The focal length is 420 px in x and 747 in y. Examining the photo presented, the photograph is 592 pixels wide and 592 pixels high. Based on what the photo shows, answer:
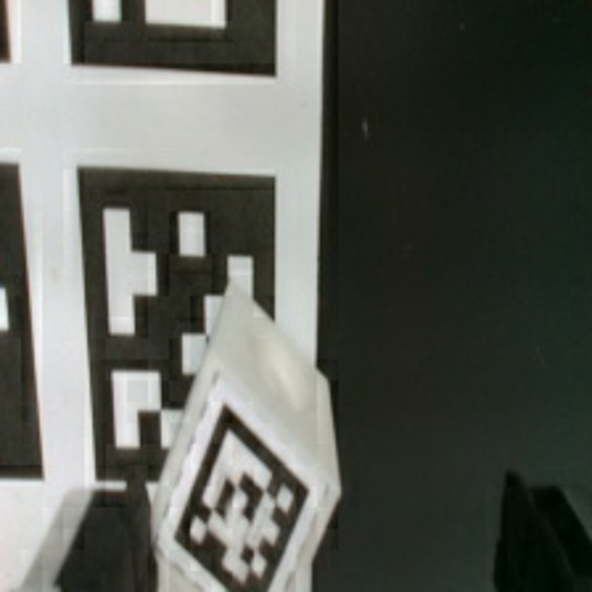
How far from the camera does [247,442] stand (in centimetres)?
8.0

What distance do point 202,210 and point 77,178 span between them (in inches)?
1.18

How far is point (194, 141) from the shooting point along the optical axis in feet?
0.330

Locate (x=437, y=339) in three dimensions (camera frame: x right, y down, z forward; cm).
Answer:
(3.6, 0.7, 11.0)

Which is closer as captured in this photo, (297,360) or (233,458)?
(233,458)

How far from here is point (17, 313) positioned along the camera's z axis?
4.20 inches

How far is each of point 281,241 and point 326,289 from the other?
0.014m

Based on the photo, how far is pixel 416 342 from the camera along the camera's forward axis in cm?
11.0

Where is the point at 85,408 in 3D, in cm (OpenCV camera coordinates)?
(-5.7, 1.7, 11.1)

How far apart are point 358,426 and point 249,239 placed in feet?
0.134

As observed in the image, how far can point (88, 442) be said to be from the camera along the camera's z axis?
0.112m

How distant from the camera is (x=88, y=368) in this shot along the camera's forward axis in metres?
0.109

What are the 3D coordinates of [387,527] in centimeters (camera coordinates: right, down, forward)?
(2.5, 3.8, 11.8)

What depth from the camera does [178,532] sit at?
0.271 feet

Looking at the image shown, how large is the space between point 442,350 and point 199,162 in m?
0.068

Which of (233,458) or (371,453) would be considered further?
(371,453)

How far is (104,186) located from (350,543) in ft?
0.276

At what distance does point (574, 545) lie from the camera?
0.228ft

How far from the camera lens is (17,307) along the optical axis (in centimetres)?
10.6

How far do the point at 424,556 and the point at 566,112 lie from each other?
75mm
